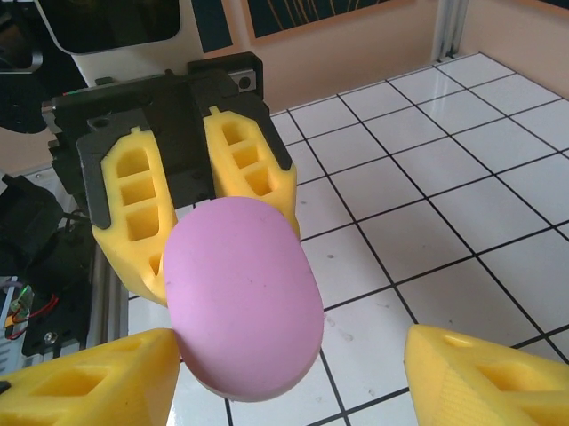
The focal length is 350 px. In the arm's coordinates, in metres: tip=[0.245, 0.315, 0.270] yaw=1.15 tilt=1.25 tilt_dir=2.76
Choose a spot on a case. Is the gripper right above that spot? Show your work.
Case: at (240, 302)
Spot straight below the gripper: (292, 346)
Error right in the picture: about -0.011 m
Error up in the picture: about 0.006 m
Picture right, in the arm's axes = (cos(yaw), sin(yaw)) = (cos(1.15), sin(1.15)) = (0.408, 0.913)
Picture up, in the arm's axes = (-sin(yaw), cos(yaw)) = (-0.913, 0.408)
Move = error right * picture right + error up * picture up = -0.011 * (0.408, 0.913) + 0.006 * (-0.913, 0.408) = (-0.010, -0.008) m
Goal = tip + move = (0.245, 0.315) + (-0.010, -0.008) = (0.235, 0.307) m
Length of the move = sqrt((-0.010)^2 + (-0.008)^2) = 0.013 m
Lined up (within 0.02 m)? 0.013 < 0.02, so yes
